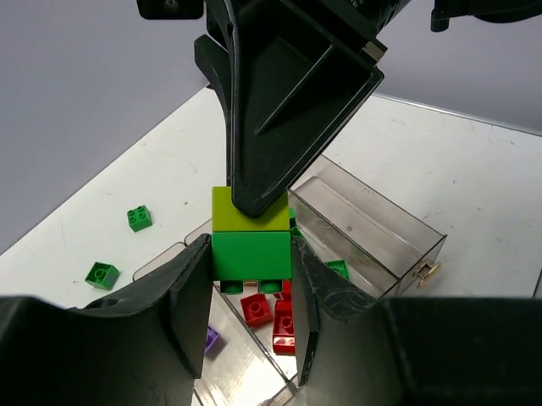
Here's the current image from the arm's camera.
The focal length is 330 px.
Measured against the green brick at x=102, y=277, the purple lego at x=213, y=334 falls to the right in the image.
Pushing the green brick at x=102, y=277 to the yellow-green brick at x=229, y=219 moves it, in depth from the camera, closer
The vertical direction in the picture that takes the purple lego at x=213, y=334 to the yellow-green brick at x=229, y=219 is up.
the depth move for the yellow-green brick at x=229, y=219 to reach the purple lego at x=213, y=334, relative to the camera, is farther
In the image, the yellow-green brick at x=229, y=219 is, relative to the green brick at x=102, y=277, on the right.
